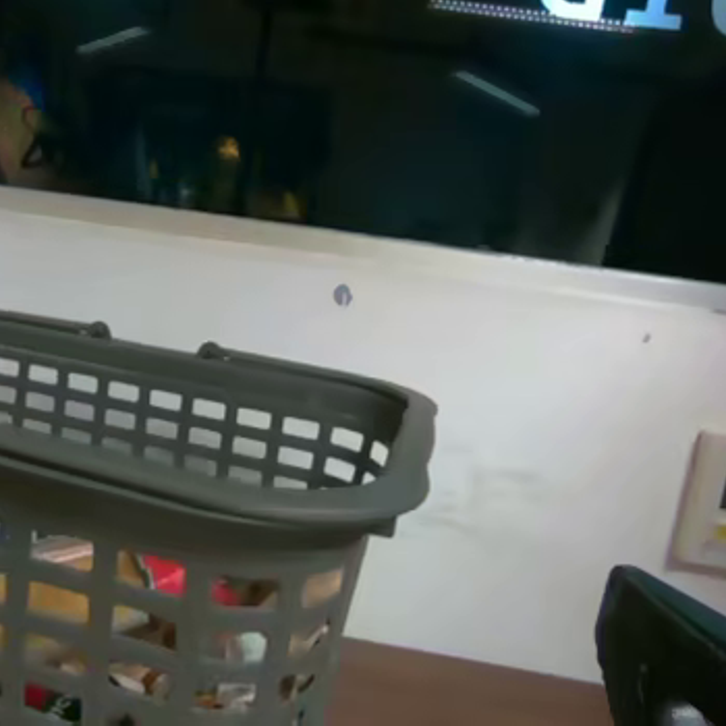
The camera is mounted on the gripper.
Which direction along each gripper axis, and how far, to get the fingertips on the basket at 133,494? 0.045 metres left, 0.064 metres down, 0.110 metres forward
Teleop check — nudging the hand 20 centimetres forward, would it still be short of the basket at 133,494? No
